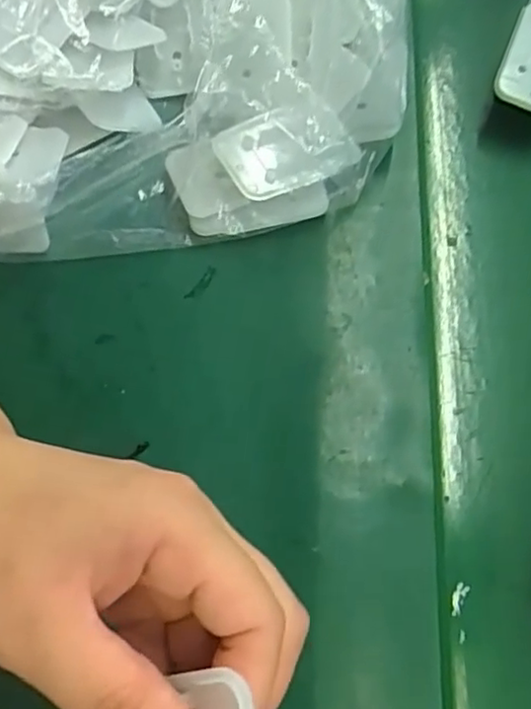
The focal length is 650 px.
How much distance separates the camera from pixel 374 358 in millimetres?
293

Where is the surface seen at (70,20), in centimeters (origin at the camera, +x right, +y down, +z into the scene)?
(-9.2, -15.8, 31.4)

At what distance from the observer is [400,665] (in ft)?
0.820

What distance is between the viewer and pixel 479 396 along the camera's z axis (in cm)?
29.9

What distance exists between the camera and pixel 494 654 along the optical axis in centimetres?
25.6

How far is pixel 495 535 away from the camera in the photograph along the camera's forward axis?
10.68 inches

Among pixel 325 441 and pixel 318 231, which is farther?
pixel 318 231

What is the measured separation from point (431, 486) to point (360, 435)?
1.43 inches

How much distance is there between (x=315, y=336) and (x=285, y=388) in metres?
0.028

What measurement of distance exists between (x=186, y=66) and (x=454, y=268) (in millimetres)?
174

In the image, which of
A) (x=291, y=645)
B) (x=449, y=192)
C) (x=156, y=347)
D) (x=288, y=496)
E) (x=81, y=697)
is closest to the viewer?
(x=81, y=697)

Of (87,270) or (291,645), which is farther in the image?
(87,270)

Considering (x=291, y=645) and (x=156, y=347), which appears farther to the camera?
(x=156, y=347)

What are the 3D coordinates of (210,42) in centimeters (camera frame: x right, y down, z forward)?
(-2.7, -15.4, 32.6)

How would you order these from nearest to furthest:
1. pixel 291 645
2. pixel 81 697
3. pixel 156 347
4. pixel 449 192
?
1. pixel 81 697
2. pixel 291 645
3. pixel 156 347
4. pixel 449 192

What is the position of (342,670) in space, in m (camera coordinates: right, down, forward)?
(0.030, 0.122, 0.249)

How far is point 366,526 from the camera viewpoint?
266 millimetres

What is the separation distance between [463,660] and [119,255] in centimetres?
23.5

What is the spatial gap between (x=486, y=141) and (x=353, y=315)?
133mm

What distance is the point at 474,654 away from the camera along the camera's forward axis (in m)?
0.256

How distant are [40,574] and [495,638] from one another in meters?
0.189

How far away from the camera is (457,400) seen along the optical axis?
297mm

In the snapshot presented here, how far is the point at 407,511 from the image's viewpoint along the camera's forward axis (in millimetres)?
268
